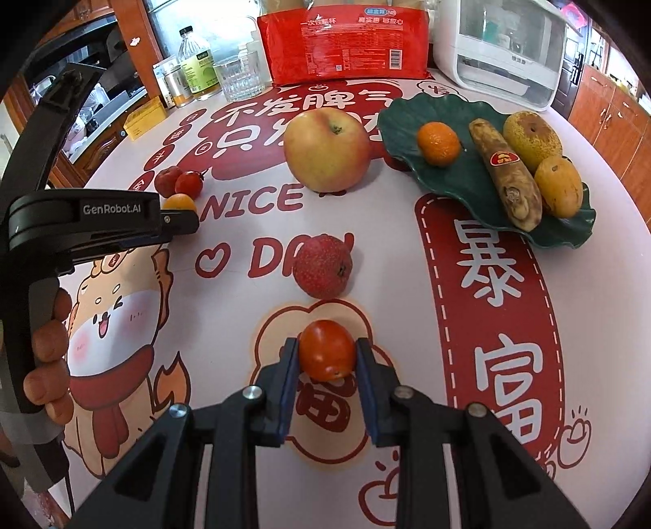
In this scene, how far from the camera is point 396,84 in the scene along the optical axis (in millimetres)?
310

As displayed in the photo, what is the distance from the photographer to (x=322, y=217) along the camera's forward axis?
175 mm

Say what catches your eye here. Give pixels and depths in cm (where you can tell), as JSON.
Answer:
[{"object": "big apple", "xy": [326, 150], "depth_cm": 14.5}, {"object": "green leaf-shaped plate", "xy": [455, 179], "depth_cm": 16.9}, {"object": "white appliance", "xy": [505, 53]}, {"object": "red tomato", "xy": [326, 348], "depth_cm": 11.0}, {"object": "spotted banana", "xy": [505, 172], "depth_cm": 13.4}, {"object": "mandarin", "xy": [438, 143], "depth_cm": 15.8}]

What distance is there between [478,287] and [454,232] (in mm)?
44

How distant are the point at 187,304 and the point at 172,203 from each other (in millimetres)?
82

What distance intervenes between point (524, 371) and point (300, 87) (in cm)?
47.0

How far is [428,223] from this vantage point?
163 mm

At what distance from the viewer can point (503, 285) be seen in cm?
13.5

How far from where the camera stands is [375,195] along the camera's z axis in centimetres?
18.1

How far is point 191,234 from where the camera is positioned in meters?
0.184

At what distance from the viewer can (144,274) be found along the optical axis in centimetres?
17.2

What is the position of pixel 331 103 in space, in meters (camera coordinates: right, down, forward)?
(0.007, -0.242, 0.278)

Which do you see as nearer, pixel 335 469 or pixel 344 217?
pixel 335 469

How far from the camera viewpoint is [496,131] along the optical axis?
15.4cm

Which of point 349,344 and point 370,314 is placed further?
point 370,314

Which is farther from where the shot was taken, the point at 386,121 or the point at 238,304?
the point at 386,121

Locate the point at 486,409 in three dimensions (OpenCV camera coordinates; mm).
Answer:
(54, 43, 63)

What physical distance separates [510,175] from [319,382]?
0.184 meters
